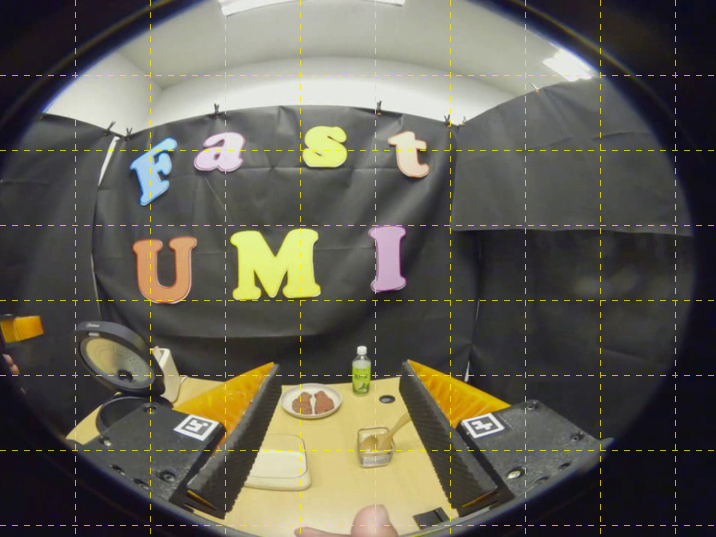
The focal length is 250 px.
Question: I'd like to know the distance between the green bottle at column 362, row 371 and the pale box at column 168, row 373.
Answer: The distance is about 67.5 centimeters.

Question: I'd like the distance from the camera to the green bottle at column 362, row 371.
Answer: Around 72.5 centimeters.

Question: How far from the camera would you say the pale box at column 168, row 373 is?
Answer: About 53.9 centimeters.

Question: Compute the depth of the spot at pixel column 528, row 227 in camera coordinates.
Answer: 65.1 centimeters, roughly.

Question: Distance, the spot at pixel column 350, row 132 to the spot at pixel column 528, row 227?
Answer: Somewhere around 89.7 centimeters.

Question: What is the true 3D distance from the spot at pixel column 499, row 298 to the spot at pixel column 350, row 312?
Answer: They're about 67.3 centimeters apart.

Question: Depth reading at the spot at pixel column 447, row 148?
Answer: 108.9 centimeters.

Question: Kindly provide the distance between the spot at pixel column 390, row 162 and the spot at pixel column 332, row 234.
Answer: That's roughly 48.5 centimeters.

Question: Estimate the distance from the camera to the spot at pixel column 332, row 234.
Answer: It's about 97.3 centimeters away.

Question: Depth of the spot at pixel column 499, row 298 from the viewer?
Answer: Close to 93.5 centimeters.

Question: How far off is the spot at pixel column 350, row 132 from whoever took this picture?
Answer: 97.9 centimeters from the camera.

